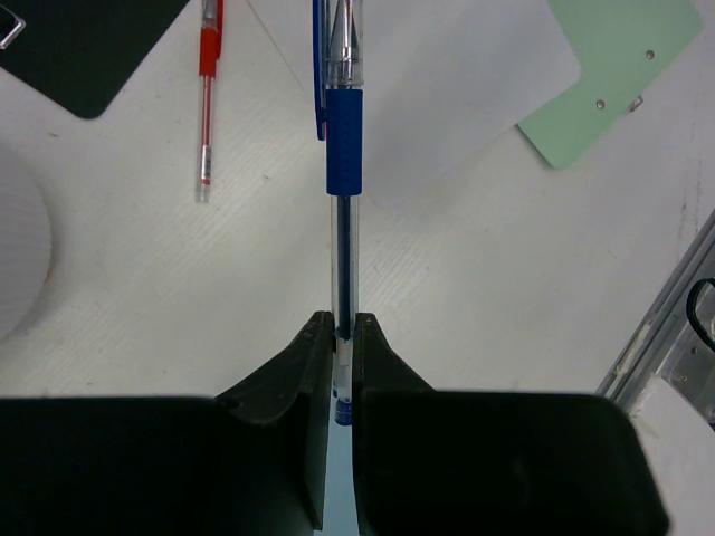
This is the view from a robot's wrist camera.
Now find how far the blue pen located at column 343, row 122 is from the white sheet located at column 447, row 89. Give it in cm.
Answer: 25.2 centimeters
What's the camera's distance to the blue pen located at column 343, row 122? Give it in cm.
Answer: 11.9 centimeters
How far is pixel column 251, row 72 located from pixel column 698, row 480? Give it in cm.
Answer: 54.7 centimeters
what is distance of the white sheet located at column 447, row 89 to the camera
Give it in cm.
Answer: 33.8 centimeters
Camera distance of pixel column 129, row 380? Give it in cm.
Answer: 27.9 centimeters
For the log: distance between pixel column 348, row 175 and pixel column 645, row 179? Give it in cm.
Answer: 38.8 centimeters
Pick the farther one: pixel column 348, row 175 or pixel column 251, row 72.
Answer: Pixel column 251, row 72
